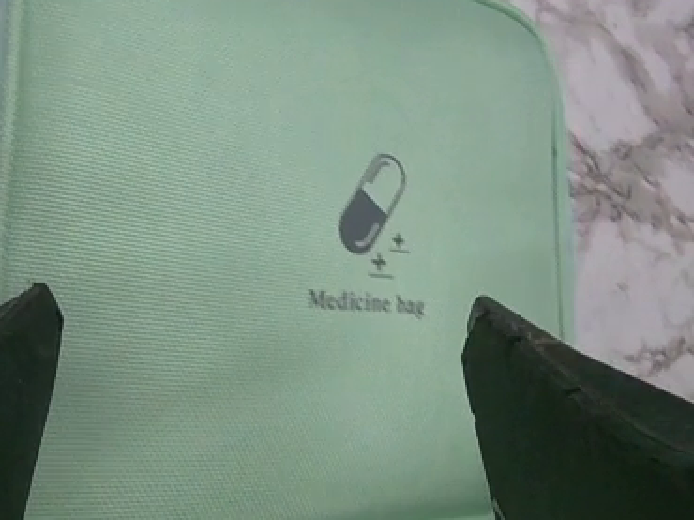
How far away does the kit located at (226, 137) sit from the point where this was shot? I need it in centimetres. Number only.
22.4

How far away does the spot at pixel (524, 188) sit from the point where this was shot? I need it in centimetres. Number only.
32.1

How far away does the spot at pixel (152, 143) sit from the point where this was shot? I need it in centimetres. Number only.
21.0

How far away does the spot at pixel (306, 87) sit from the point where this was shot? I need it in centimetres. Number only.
24.3

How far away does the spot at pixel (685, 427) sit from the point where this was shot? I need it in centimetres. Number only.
8.5

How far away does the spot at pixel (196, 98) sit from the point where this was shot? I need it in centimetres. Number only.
21.8

